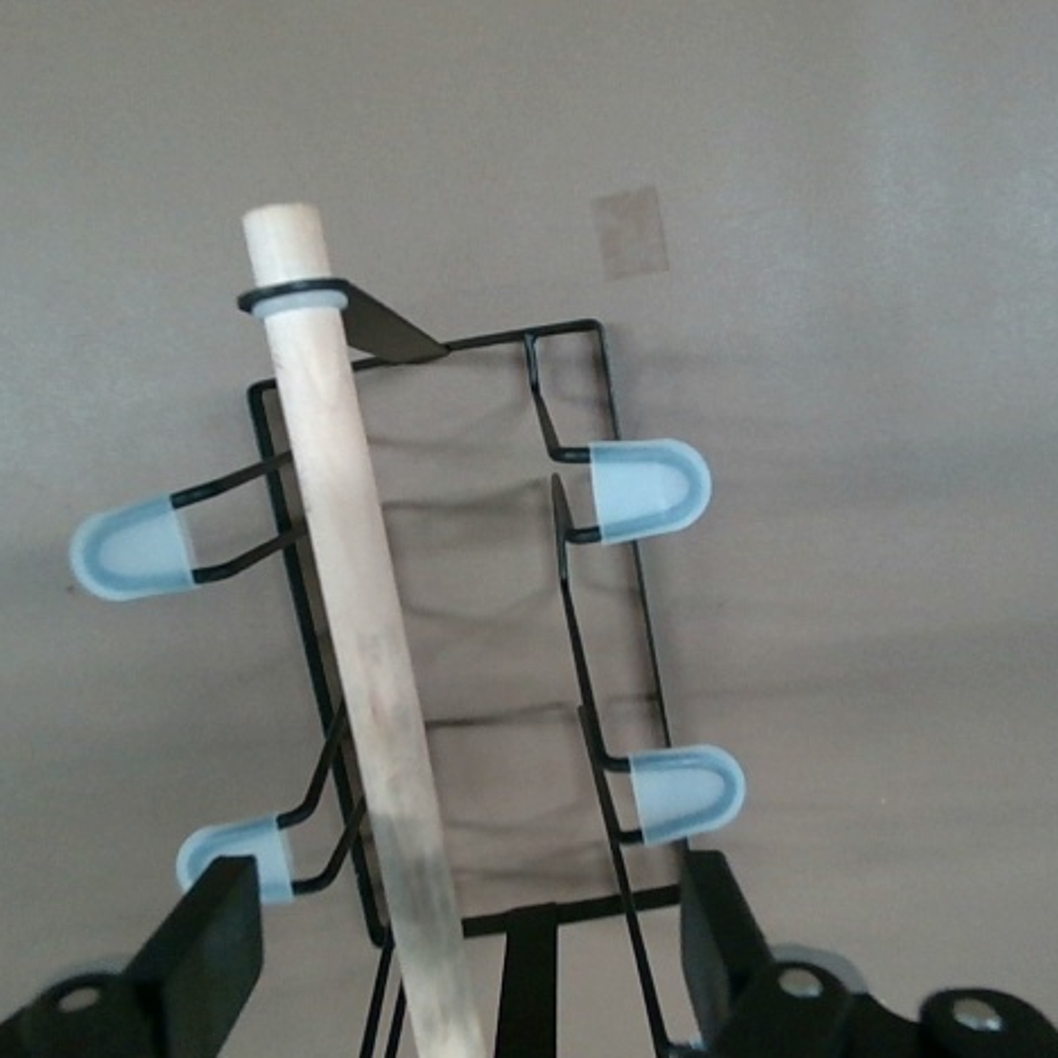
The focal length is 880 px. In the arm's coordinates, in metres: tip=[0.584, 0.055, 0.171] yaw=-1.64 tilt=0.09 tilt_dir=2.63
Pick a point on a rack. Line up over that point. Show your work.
Rack: pixel (568, 593)
Where the gripper would land: (518, 634)
Error right in the picture ≈ 0.019 m
Error up in the picture ≈ 0.015 m
Picture right, in the arm's axes = (cos(yaw), sin(yaw)) = (cos(-1.64), sin(-1.64)) = (-0.069, -0.998)
Picture up, in the arm's axes = (-sin(yaw), cos(yaw)) = (0.998, -0.069)
Move = error right * picture right + error up * picture up = 0.019 * (-0.069, -0.998) + 0.015 * (0.998, -0.069) = (0.014, -0.020) m
Target = tip + move = (0.584, 0.055) + (0.014, -0.020) = (0.598, 0.035) m
Length of the move = sqrt(0.014^2 + (-0.020)^2) = 0.024 m
Lined up before the move (within 0.02 m)? 0.024 >= 0.02, so no
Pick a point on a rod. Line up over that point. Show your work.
Rod: pixel (374, 656)
Where the gripper would land: (518, 634)
Error right in the picture ≈ -0.016 m
Error up in the picture ≈ 0.044 m (measured parallel to the ground, though from here the point appears below the landing spot)
Picture right, in the arm's axes = (cos(yaw), sin(yaw)) = (cos(-1.64), sin(-1.64)) = (-0.069, -0.998)
Picture up, in the arm's axes = (-sin(yaw), cos(yaw)) = (0.998, -0.069)
Move = error right * picture right + error up * picture up = -0.016 * (-0.069, -0.998) + 0.044 * (0.998, -0.069) = (0.045, 0.013) m
Target = tip + move = (0.584, 0.055) + (0.045, 0.013) = (0.629, 0.068) m
Length of the move = sqrt(0.045^2 + 0.013^2) = 0.047 m
Lined up before the move (within 0.02 m)? 0.047 >= 0.02, so no
